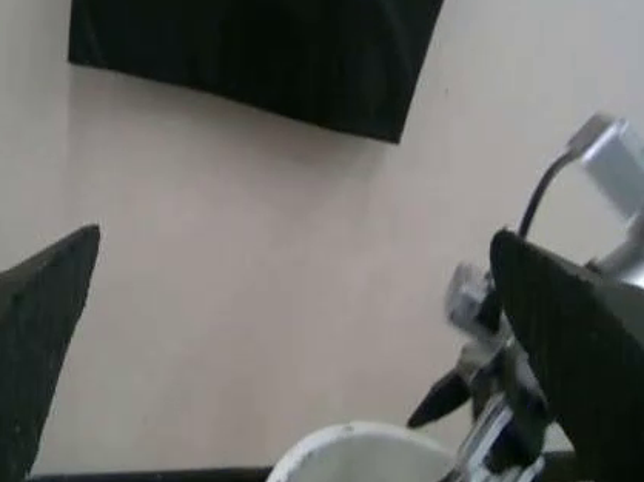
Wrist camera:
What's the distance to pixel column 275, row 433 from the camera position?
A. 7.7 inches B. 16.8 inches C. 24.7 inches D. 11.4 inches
C. 24.7 inches
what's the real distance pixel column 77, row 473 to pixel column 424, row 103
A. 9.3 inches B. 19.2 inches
B. 19.2 inches
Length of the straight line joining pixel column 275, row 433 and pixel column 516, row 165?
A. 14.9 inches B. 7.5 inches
A. 14.9 inches
